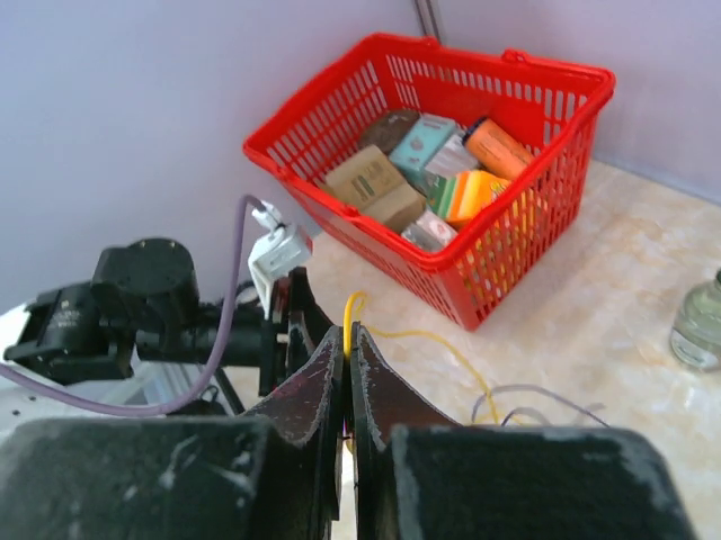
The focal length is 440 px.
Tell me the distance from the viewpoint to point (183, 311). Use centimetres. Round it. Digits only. 34
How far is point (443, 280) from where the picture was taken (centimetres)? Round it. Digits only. 49
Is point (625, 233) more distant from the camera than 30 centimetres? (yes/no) yes
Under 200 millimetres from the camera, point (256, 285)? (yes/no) no
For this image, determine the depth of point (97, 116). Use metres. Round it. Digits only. 0.60
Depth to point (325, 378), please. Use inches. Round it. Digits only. 4
